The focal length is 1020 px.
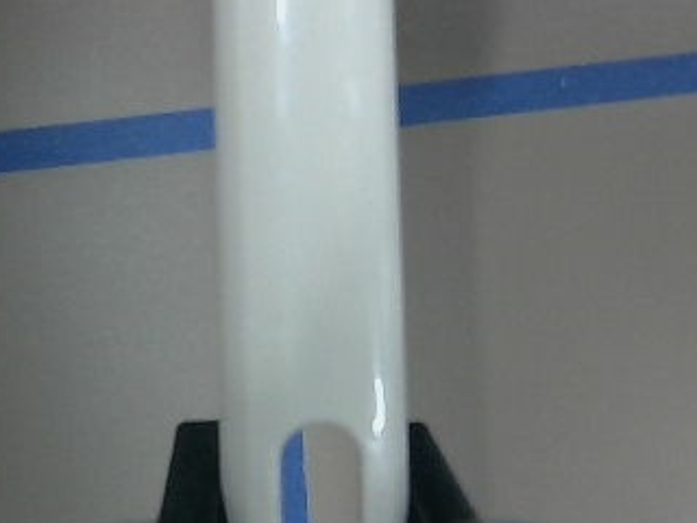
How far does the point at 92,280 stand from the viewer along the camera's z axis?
24.1 centimetres

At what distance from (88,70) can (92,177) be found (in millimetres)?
25

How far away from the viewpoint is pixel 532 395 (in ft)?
0.916

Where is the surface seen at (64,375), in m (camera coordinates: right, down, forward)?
(-0.071, 0.029, 0.250)

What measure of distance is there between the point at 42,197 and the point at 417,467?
0.404 ft

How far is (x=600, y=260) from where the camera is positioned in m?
0.267

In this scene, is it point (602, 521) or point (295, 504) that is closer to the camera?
point (295, 504)

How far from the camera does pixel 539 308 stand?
269mm

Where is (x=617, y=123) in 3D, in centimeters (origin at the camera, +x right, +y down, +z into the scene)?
(6.4, -3.3, 25.2)

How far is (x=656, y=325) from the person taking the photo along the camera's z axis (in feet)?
0.912

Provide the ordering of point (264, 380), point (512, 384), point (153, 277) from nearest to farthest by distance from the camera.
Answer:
point (264, 380), point (153, 277), point (512, 384)

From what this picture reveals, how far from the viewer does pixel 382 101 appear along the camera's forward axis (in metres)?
0.142

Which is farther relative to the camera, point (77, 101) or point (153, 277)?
point (153, 277)

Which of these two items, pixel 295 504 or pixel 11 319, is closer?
pixel 295 504

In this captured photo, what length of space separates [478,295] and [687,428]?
77 millimetres

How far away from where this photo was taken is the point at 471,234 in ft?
0.840

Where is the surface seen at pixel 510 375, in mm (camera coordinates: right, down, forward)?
(42, 30, 275)

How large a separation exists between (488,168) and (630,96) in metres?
0.037

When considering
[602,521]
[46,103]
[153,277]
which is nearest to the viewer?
[46,103]

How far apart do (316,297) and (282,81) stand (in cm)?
3.0

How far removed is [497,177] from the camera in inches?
9.89

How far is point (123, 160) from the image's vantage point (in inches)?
9.08
